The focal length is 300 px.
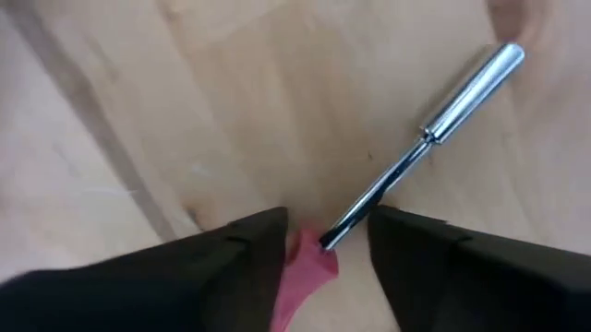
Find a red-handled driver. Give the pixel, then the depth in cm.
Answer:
(307, 270), 9.6 cm

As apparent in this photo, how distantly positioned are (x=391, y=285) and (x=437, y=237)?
27mm

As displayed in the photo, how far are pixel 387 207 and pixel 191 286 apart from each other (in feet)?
0.20

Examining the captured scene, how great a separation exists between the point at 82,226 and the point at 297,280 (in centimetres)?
6.9

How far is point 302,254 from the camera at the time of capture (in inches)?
3.72

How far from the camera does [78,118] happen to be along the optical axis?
0.08m

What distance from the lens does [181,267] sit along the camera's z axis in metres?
0.05

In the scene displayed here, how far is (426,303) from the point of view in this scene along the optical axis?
0.229 ft

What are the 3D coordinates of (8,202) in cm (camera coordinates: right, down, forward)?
(-8.5, 1.0, 8.8)

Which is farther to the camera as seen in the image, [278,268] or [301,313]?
[301,313]

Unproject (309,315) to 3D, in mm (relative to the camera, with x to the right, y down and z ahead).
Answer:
(4, 52, 104)

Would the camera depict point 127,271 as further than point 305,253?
No

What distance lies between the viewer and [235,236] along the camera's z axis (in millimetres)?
64

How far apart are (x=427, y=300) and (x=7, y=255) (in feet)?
0.41

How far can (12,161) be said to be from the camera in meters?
0.08

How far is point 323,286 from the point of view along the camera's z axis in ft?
0.33

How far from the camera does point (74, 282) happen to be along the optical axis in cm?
4.1

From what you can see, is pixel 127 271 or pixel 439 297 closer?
pixel 127 271
